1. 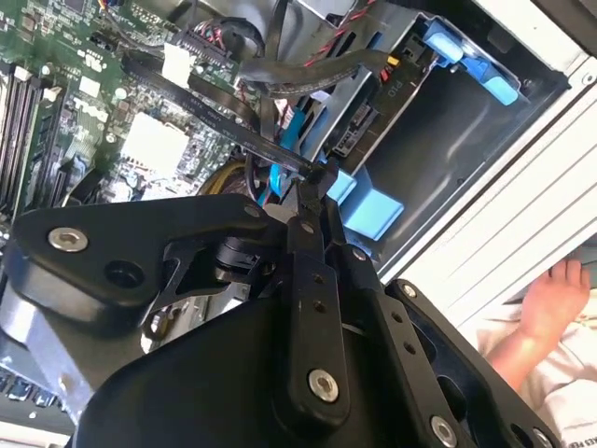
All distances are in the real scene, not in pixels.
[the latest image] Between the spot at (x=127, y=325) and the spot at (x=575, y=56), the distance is 175 mm.
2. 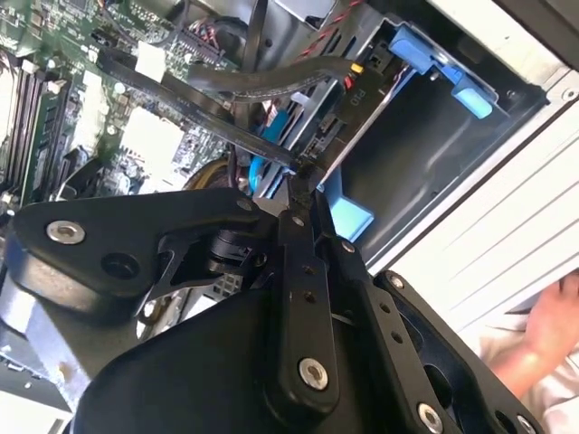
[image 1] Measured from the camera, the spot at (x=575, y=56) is 139 mm away.
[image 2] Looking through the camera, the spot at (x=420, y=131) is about 215 mm away.
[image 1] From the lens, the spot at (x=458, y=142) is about 204 mm away.
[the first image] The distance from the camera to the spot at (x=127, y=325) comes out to 68 mm.
